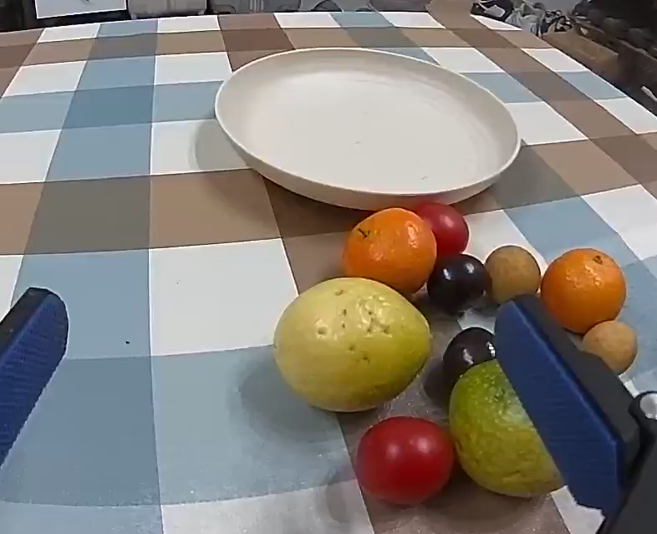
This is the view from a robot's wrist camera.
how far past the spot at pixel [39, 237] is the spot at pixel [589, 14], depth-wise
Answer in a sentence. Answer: That's about 146.3 centimetres.
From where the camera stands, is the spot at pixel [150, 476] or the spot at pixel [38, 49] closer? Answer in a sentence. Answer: I'd say the spot at pixel [150, 476].
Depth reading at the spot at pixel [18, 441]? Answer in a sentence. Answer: It's roughly 16.3 centimetres from the lens.
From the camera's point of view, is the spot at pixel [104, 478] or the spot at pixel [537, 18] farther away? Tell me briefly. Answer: The spot at pixel [537, 18], by depth.
